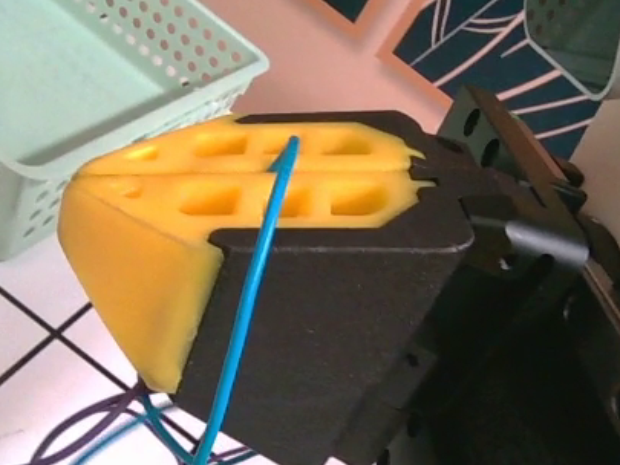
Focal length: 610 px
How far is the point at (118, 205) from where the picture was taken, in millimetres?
99 millimetres

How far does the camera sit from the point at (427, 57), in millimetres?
537 millimetres

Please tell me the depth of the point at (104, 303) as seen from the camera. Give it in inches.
4.1 inches

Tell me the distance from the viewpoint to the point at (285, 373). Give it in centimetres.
10.1 centimetres

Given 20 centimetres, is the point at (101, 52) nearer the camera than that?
No

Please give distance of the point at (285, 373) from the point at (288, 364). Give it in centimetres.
0.2 centimetres

